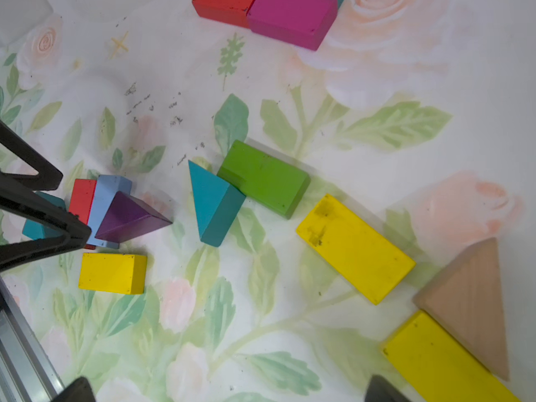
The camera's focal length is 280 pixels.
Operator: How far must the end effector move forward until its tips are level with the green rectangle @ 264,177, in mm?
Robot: 119 mm.
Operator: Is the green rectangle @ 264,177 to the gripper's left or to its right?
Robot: Right.
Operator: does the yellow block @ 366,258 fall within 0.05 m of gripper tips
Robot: No.
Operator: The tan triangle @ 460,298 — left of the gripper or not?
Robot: No.
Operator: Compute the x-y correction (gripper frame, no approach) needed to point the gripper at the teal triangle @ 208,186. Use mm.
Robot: Left 14 mm and up 29 mm.
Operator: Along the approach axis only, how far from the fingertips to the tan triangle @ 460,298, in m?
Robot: 0.037 m.
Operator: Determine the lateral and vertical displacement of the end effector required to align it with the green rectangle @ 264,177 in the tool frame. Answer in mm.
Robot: Right 23 mm and up 33 mm.
